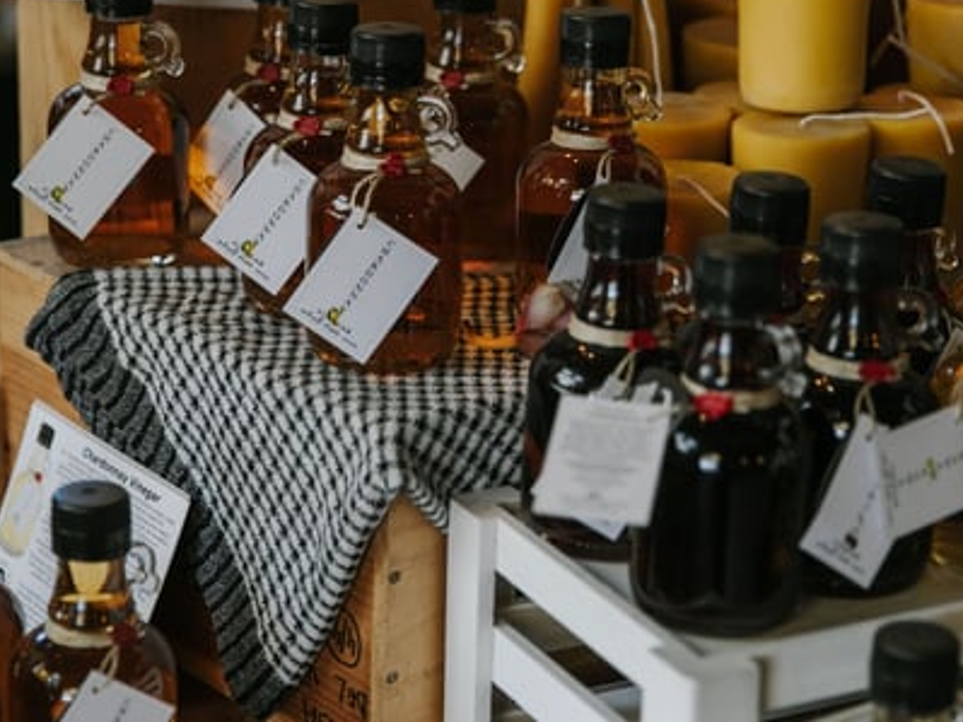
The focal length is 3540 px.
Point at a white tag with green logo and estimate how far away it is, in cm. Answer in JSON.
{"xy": [360, 286], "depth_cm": 148.6}
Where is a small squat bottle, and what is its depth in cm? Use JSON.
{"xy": [727, 457], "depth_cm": 129.9}
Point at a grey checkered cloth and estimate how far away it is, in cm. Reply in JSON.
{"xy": [273, 445], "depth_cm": 150.0}
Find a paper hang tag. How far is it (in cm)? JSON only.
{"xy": [855, 510], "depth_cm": 134.4}
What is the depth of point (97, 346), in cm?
159.5
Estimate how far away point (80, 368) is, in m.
1.601
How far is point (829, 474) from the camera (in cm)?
134.4
